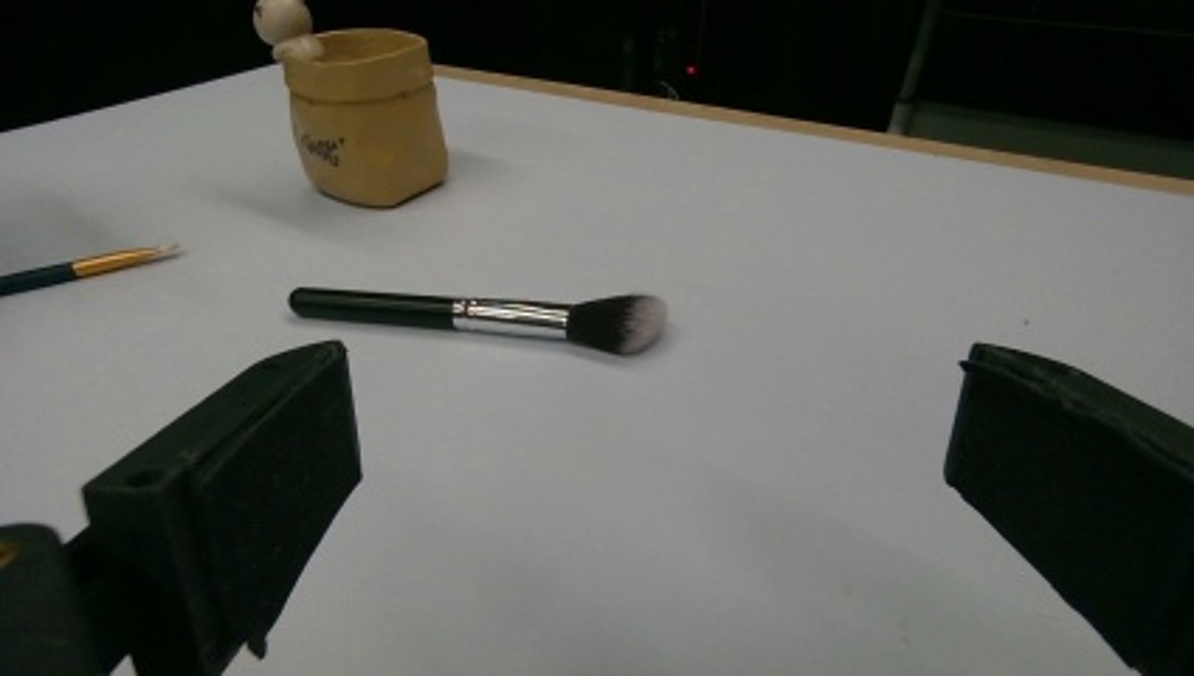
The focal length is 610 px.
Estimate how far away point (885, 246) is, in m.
0.290
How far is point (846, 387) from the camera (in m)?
0.210
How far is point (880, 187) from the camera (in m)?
0.346
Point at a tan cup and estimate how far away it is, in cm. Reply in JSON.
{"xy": [367, 125], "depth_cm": 30.8}
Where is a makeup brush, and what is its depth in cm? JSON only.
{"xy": [612, 325], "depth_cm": 21.9}
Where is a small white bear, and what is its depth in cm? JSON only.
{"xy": [291, 49], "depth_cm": 30.4}
